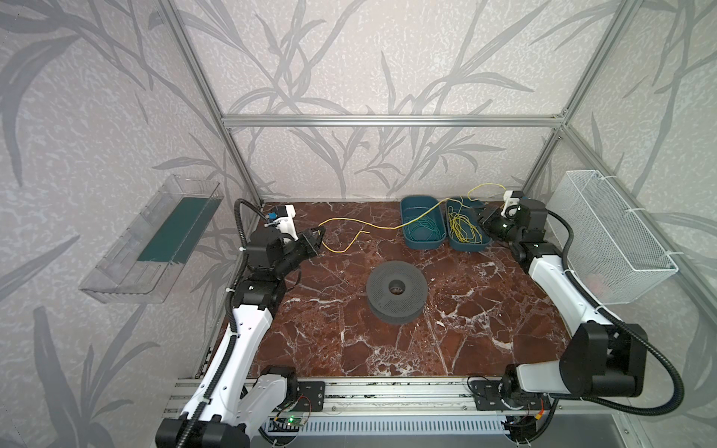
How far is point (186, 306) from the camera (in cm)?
82.0
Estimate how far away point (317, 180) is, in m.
1.199
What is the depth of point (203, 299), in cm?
89.9
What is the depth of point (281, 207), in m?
0.657
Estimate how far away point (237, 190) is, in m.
1.126
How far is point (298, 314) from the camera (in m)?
0.904
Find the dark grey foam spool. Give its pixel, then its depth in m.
(402, 297), 0.873 m
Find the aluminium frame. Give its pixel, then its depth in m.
(250, 179), 1.157 m
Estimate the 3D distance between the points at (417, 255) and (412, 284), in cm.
17.9
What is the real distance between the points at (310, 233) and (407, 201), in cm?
59.5
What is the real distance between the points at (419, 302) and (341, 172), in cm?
62.5
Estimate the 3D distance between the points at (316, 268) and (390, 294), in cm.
30.9
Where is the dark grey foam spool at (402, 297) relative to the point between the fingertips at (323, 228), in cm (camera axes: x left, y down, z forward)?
-22.3, 22.1, 13.1
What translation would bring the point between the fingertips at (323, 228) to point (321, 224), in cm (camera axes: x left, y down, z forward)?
0.4, -1.1, -0.4
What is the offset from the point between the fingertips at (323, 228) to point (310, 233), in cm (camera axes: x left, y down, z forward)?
1.2, 1.1, -9.1
